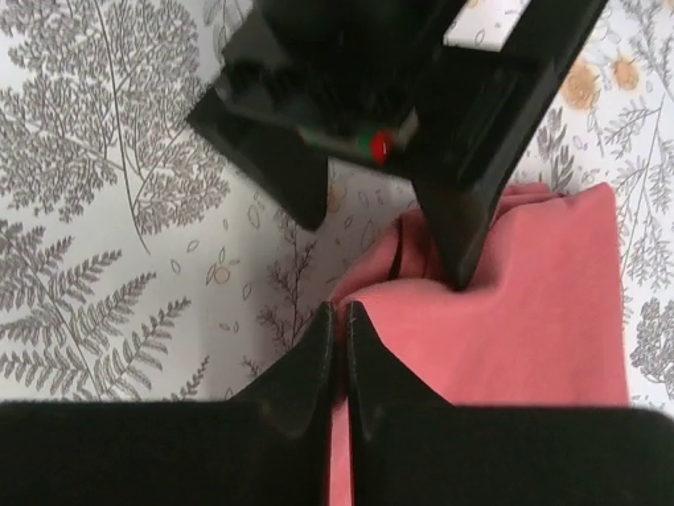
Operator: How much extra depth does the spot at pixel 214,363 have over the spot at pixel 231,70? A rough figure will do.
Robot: 75mm.
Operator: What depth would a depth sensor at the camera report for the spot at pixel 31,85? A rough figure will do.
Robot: 224mm.
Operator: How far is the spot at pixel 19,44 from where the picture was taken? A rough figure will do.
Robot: 223mm.
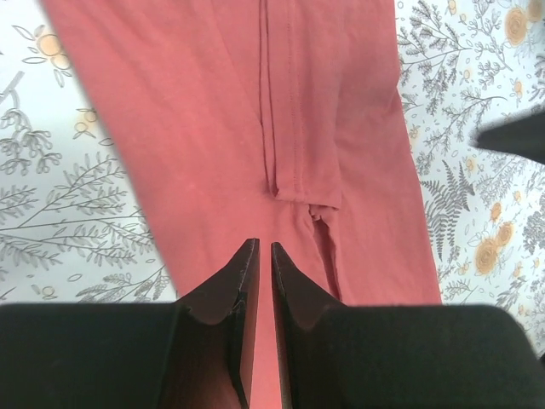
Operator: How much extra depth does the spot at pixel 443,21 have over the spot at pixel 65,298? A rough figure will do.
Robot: 108mm.
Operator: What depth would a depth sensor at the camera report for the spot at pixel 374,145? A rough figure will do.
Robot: 297mm.
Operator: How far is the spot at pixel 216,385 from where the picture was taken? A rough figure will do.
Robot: 63mm.
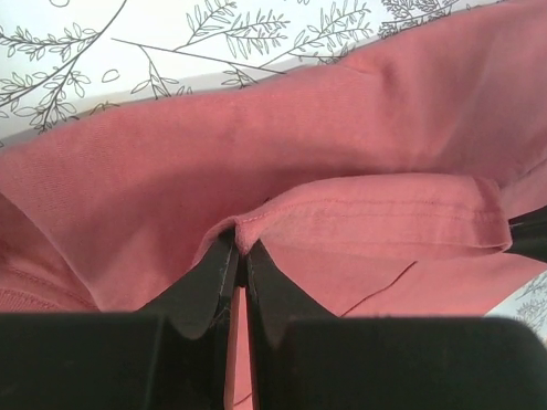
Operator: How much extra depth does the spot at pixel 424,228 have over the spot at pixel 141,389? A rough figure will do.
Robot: 198mm.
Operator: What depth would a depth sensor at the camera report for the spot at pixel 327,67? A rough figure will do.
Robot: 204mm.
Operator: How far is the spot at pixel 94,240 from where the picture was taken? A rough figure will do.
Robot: 158mm.
